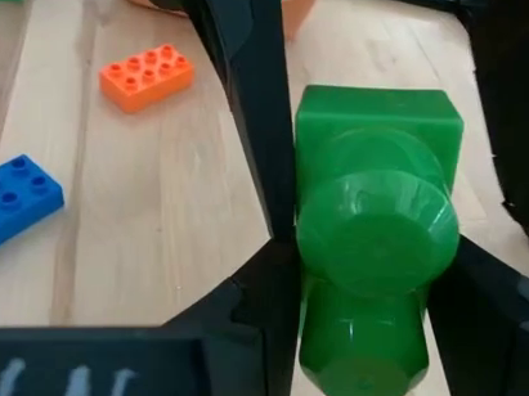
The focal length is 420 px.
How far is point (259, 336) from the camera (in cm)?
6.0
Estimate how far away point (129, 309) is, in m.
0.226
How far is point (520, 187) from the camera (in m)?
0.102
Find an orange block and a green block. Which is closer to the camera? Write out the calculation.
Orange block: pixel (153, 73), depth ≈ 31.0 cm
Green block: pixel (377, 135), depth ≈ 7.7 cm
Comparison: 7.7 < 31.0
Closer: green block
